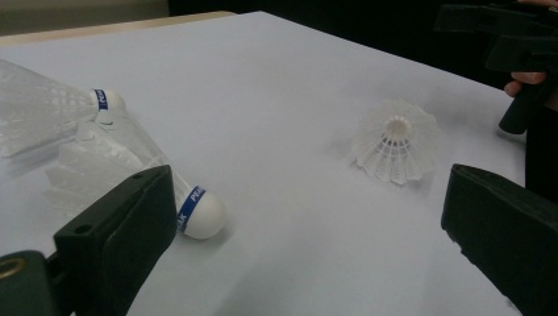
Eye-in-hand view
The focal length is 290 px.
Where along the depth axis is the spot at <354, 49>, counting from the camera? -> I'd estimate 47.8 cm.
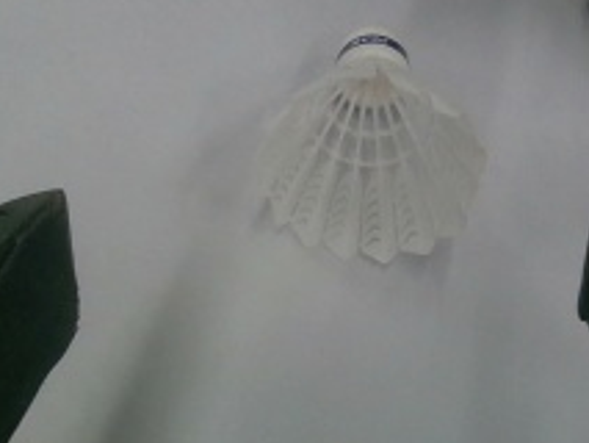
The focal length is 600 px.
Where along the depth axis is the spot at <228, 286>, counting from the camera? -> I'd estimate 17.3 cm.
